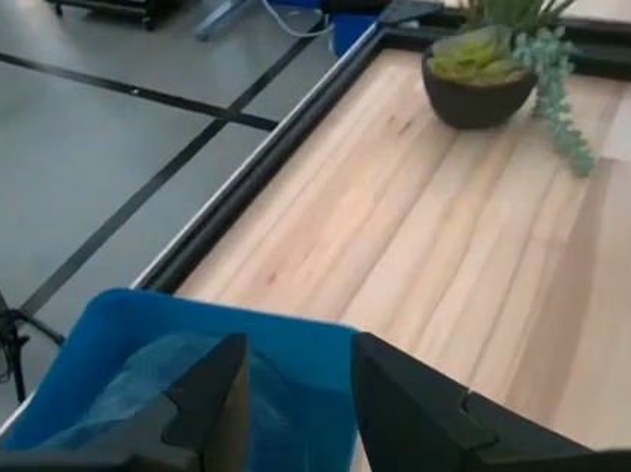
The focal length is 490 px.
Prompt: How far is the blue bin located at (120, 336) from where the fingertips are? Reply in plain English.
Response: The gap is 256 mm.

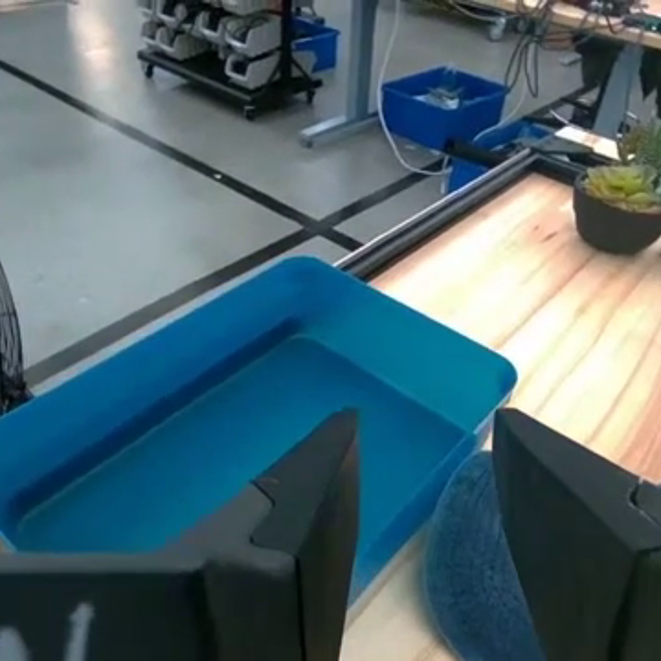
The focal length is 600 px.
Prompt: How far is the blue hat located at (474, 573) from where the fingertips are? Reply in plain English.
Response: The gap is 207 mm.

